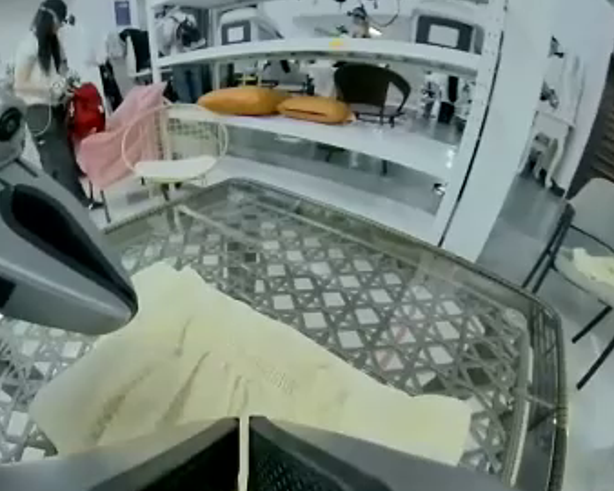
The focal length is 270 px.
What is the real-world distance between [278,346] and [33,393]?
235 mm

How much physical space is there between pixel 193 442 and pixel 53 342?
0.850 ft

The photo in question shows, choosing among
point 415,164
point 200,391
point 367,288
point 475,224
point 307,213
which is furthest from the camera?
point 475,224

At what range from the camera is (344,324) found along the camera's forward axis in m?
0.289

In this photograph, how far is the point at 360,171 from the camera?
6.440ft

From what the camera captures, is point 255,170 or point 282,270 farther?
point 255,170

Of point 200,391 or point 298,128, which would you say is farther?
point 298,128

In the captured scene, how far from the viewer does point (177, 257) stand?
349 mm

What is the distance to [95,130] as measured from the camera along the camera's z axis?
4.855 ft

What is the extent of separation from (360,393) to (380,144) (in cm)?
126.1

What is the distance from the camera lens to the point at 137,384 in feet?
0.522

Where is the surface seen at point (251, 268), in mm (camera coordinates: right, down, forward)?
(-71, 29, 350)

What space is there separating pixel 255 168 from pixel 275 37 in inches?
37.17

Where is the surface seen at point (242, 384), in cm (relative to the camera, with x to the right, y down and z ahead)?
(-4.4, 10.0, 17.7)

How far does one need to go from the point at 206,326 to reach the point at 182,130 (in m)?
2.259

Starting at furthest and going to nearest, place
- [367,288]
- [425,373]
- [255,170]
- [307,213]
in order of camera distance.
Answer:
[255,170]
[307,213]
[367,288]
[425,373]

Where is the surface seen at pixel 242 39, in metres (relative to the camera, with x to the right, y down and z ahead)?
(-0.323, -1.250, 1.453)

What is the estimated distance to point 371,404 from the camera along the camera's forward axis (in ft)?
0.587

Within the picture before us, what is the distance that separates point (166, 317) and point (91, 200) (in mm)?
2261

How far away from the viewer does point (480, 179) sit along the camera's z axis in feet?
4.390

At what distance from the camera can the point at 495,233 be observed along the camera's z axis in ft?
5.525

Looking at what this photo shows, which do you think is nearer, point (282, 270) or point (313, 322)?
point (313, 322)

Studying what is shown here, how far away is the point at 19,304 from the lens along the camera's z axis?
2.89 inches
